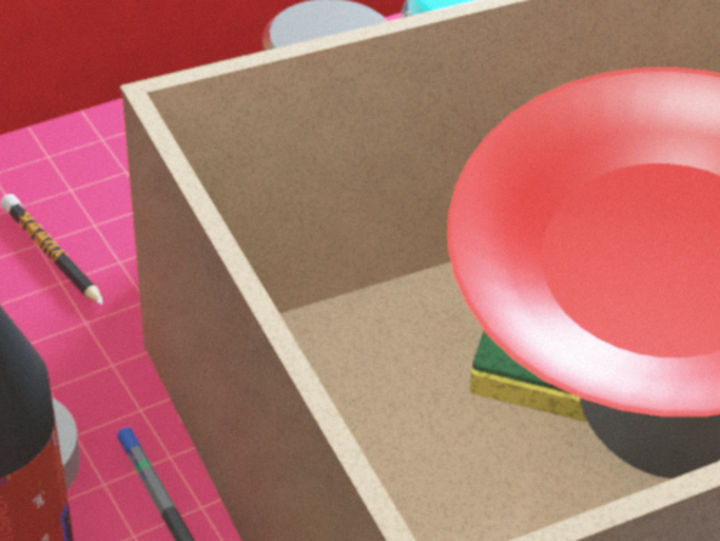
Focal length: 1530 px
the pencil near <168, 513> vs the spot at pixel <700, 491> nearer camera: the spot at pixel <700, 491>
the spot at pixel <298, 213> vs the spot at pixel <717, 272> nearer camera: the spot at pixel <717, 272>
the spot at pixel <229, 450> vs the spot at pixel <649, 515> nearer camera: the spot at pixel <649, 515>
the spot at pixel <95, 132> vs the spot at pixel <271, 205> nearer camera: the spot at pixel <271, 205>
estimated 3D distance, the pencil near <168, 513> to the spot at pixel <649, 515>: 10.7in
